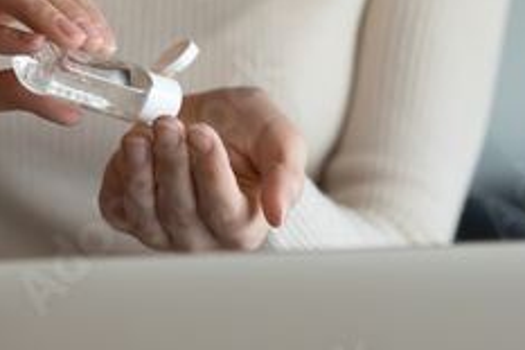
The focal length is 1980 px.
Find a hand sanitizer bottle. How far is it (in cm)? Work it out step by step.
Pixel: (109, 80)
Opposite edges: (14, 73), (181, 86)
Span in the image = sqrt((181 - 14)**2 + (86 - 73)**2) = 168 px
Actual span ~ 7.9 cm
Depth = focal length * actual span / span in the image = 1980 * 7.9 / 168 = 93.1 cm
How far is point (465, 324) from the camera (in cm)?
71.6
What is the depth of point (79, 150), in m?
1.19
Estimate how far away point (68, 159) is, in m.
1.19
